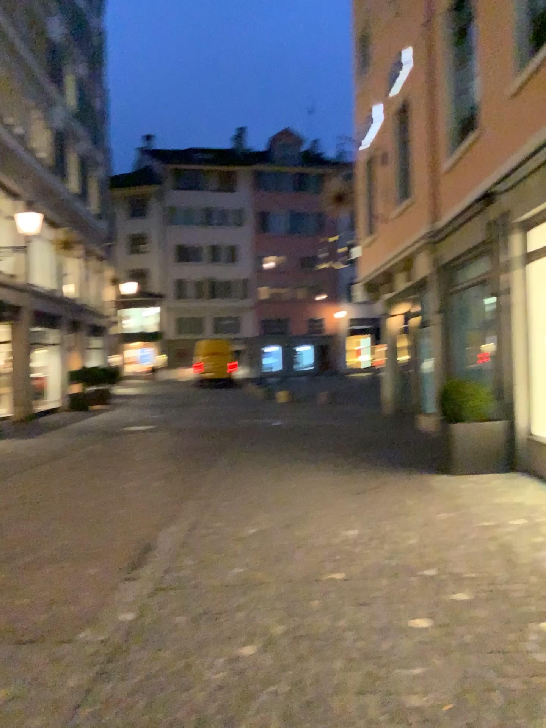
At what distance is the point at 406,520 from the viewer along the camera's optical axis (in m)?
4.79

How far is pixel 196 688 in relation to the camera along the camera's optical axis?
255 cm

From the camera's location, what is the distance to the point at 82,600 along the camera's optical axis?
3516 mm

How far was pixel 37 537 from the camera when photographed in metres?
4.65

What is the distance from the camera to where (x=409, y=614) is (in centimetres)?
308

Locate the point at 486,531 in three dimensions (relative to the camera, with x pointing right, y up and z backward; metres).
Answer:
(1.59, -1.31, -4.48)

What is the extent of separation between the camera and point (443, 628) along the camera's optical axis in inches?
115

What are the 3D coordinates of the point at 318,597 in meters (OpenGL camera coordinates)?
(0.26, -1.34, -3.35)

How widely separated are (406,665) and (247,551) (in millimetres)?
1805

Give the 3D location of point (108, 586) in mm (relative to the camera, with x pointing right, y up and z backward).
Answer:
(-1012, -1420, -3725)

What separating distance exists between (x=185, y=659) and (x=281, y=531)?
6.28ft

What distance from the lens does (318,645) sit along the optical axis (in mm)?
2807

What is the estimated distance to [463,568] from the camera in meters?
3.74

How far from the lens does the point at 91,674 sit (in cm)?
268
